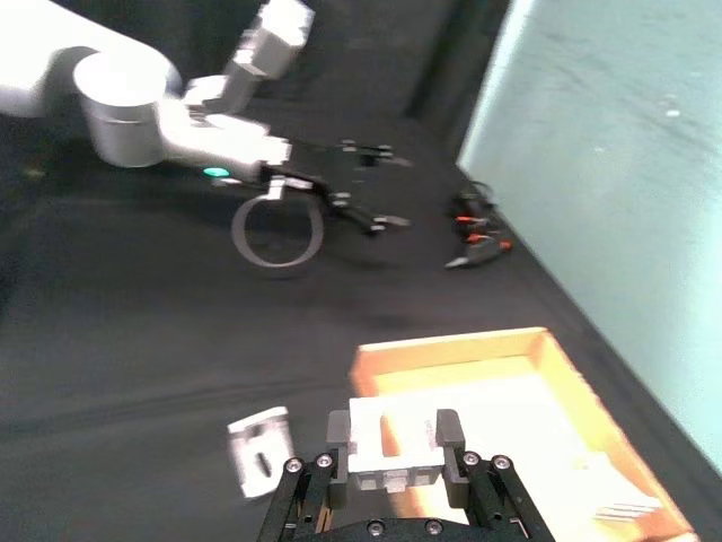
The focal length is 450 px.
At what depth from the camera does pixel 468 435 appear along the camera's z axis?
14.93 inches

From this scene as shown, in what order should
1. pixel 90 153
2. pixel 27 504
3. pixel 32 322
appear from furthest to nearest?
pixel 90 153 > pixel 32 322 > pixel 27 504

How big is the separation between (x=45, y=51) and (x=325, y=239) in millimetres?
308

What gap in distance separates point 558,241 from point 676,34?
396 mm

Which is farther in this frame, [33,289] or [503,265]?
[503,265]

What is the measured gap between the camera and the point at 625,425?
17.00 inches

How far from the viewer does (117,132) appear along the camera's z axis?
37.1 cm

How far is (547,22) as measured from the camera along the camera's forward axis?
92.6 centimetres

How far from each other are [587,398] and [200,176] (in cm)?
49.4

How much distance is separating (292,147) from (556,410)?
35.7 centimetres

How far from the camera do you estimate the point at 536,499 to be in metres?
0.35

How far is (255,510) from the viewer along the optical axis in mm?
297

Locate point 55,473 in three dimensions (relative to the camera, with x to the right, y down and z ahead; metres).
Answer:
(-0.197, 0.131, 0.285)

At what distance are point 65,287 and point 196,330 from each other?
0.404 ft

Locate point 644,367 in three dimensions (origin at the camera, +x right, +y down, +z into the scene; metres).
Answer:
(0.492, 0.165, 0.761)

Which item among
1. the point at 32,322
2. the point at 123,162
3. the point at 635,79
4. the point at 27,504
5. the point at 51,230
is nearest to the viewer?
the point at 27,504

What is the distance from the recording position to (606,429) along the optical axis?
15.11 inches

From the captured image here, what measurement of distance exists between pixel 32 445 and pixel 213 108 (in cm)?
28.5

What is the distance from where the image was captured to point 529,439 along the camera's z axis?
39.1 cm

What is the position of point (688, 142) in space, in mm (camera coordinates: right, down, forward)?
(509, -200, 682)

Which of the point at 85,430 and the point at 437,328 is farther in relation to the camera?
the point at 437,328

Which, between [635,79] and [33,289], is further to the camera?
[635,79]

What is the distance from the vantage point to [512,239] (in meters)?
0.64
